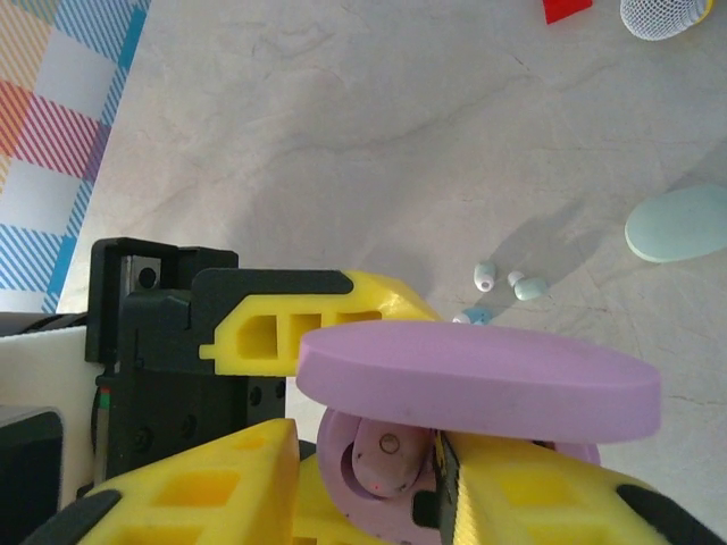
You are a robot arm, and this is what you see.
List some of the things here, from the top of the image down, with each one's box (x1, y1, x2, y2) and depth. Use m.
checkered cloth: [0, 0, 150, 312]; 0.588 m
light green oval object: [625, 184, 727, 263]; 0.259 m
small white plastic piece: [474, 261, 496, 293]; 0.323 m
small light blue object: [508, 271, 549, 301]; 0.311 m
small light blue object: [452, 308, 493, 325]; 0.329 m

